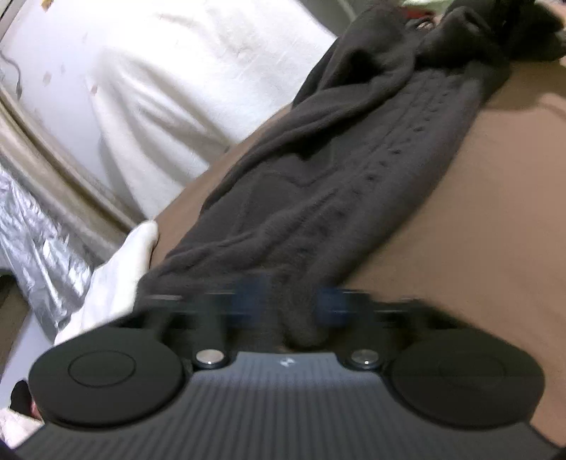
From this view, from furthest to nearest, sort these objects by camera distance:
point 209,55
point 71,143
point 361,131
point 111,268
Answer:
1. point 71,143
2. point 209,55
3. point 111,268
4. point 361,131

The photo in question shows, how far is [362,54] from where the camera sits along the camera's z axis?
27.4 cm

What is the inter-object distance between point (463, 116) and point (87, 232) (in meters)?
1.229

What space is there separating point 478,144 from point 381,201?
0.101 metres

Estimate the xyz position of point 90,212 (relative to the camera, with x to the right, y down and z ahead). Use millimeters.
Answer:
(-878, -76, 934)

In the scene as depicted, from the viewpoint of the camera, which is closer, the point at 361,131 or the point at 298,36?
the point at 361,131

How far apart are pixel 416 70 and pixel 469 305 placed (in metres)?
0.311

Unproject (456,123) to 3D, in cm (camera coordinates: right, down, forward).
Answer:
(13.9, -8.7, 17.3)

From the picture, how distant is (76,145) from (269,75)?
94.0 centimetres

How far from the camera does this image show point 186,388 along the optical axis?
0.164ft

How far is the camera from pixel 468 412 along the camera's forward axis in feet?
0.120

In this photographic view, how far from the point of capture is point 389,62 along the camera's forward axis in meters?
0.278

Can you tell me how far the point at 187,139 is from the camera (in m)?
0.674

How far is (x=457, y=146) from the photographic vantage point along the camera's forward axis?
0.170 m

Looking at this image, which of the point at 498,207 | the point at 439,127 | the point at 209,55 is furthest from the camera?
the point at 209,55

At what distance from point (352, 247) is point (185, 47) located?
711 mm

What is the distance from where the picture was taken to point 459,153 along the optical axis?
166mm

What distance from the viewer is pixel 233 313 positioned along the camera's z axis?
8.7 cm

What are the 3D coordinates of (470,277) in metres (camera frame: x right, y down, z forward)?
(0.093, 0.024, 0.110)

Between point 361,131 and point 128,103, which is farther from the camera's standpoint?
point 128,103

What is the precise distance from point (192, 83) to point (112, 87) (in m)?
0.275

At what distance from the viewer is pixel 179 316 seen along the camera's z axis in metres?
0.082
